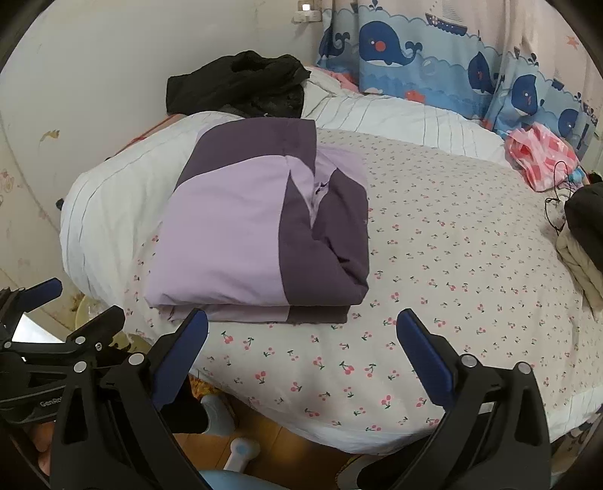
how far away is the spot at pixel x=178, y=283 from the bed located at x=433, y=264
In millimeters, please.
361 mm
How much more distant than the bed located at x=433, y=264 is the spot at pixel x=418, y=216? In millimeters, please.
77 mm
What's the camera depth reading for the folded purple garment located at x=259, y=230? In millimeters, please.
226 mm
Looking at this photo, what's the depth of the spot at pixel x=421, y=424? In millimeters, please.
181 mm
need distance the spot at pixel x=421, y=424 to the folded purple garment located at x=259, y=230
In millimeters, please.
291 mm
